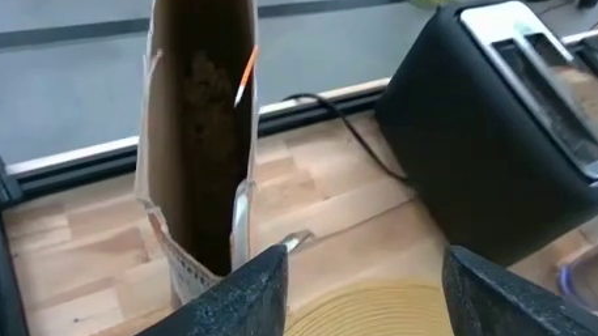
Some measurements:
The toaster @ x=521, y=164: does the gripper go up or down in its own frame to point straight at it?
The gripper should go down.
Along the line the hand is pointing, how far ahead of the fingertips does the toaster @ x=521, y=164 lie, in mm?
250 mm from the fingertips.
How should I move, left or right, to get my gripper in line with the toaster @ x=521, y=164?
For the toaster @ x=521, y=164, it's right.
